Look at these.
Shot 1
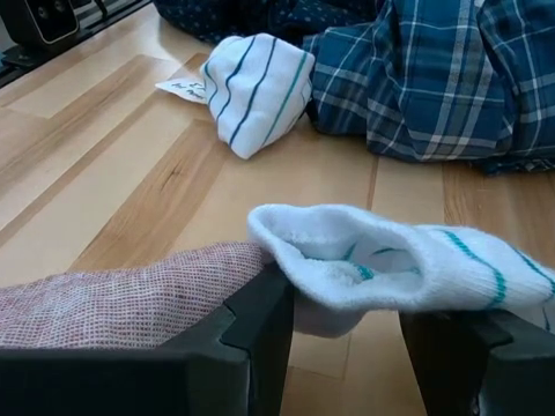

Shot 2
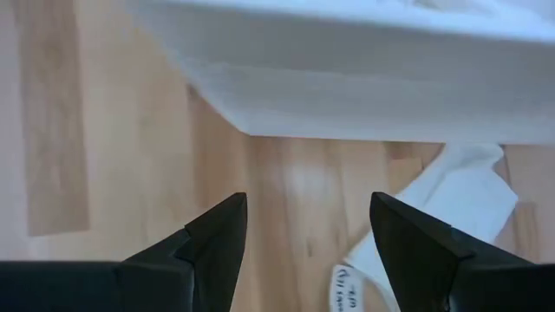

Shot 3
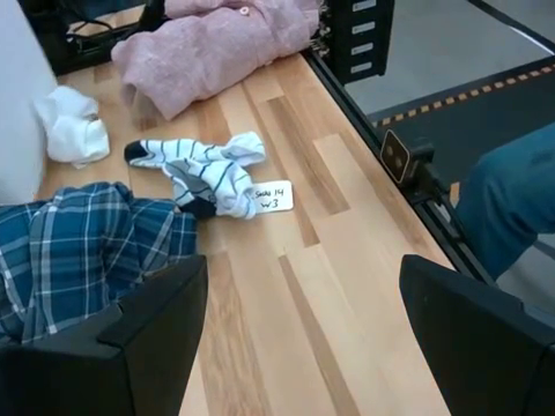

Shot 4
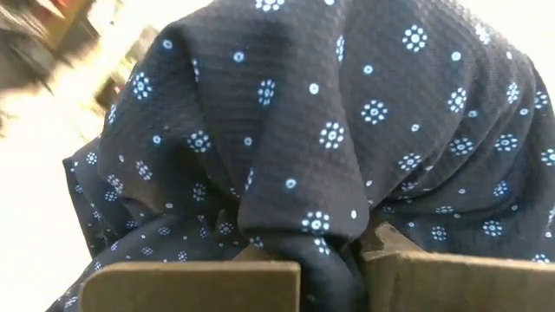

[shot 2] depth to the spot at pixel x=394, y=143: 267 mm
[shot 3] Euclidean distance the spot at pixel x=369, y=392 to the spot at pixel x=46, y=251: 258 mm
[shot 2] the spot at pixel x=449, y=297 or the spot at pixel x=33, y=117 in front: The spot at pixel x=449, y=297
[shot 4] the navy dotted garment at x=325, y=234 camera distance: 67 mm
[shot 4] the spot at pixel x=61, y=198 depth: 480 mm
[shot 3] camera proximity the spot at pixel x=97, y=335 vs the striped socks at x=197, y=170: The spot at pixel x=97, y=335
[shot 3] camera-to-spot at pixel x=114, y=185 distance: 312 mm
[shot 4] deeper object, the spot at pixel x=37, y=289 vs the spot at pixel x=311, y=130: The spot at pixel x=37, y=289
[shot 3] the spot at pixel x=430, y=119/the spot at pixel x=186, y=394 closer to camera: The spot at pixel x=186, y=394
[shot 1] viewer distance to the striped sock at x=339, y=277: 87 mm
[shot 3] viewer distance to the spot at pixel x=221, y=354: 307 mm
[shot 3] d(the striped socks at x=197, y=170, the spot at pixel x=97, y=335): 305 mm
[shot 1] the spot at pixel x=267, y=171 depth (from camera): 237 mm
